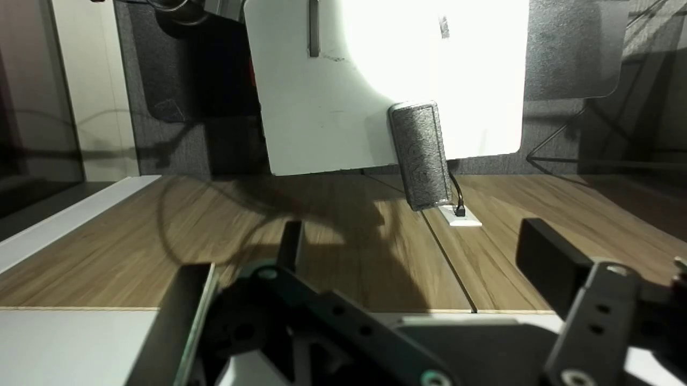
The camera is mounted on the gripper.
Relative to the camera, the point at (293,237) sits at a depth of 0.14 meters.
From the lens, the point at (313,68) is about 0.44 meters away.
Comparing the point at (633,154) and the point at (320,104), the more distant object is the point at (633,154).
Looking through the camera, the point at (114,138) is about 1.48 meters away.
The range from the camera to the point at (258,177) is 1.53 meters.
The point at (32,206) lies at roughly 1.26 meters from the camera.
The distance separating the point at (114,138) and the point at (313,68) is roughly 1.33 meters.
